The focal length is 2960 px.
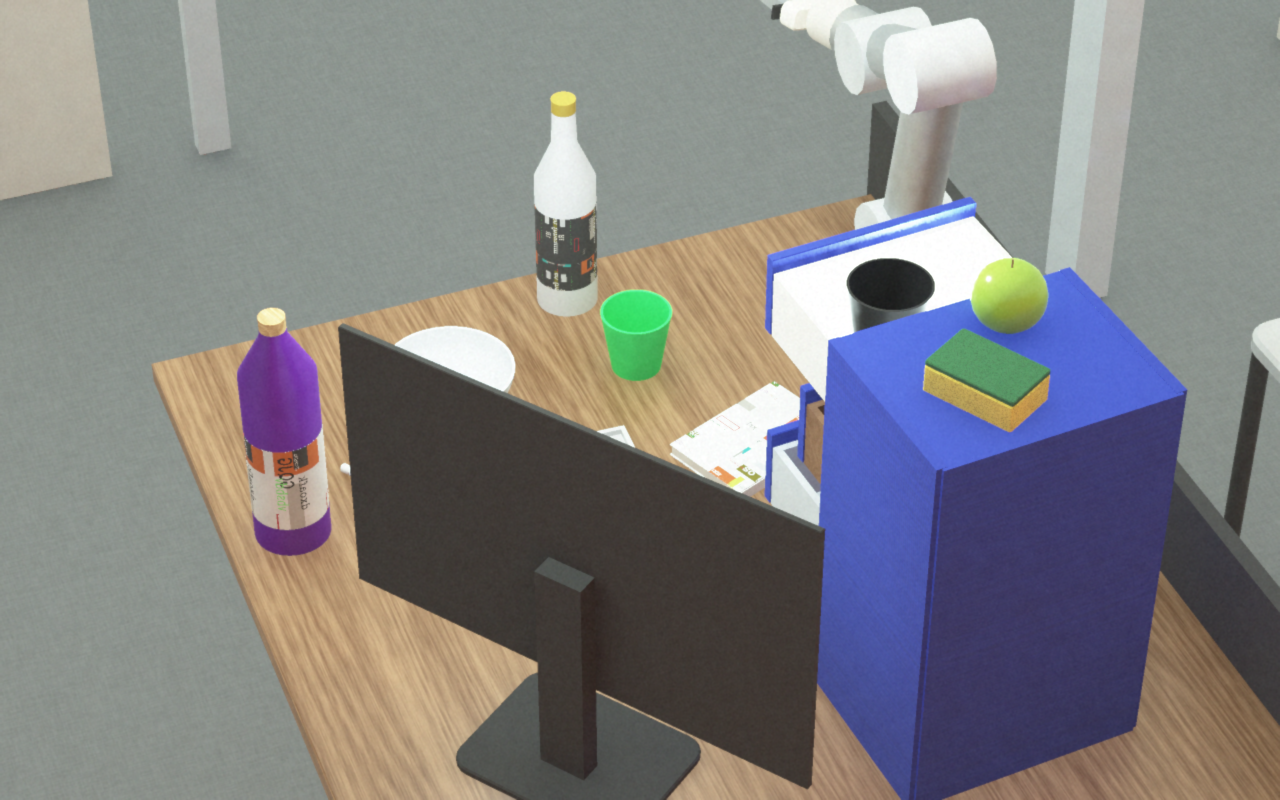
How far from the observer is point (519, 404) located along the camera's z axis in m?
2.846

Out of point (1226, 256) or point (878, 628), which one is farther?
point (1226, 256)

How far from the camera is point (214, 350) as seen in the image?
364.7cm

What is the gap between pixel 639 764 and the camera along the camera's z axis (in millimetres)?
3100

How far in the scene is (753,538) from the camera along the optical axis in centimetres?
276.1

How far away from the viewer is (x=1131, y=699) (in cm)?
311.6

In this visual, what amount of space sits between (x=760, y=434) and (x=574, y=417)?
0.227 m

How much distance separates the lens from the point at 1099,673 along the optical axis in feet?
10.051

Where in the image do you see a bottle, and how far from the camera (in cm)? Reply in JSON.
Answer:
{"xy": [565, 218], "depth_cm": 360.1}

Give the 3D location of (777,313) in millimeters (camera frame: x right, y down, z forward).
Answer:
(143, -90, 3073)

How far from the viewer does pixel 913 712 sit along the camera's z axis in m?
2.979

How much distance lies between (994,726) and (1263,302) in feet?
6.872

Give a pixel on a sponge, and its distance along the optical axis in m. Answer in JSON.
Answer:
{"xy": [986, 380], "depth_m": 2.808}

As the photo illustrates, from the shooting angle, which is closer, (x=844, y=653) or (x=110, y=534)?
(x=844, y=653)

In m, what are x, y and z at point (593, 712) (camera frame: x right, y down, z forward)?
(-0.048, 0.321, 3.041)

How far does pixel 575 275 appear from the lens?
365.9 centimetres

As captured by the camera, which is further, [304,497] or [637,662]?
[304,497]

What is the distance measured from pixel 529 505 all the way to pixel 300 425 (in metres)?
0.425

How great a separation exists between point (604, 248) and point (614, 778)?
2.093m
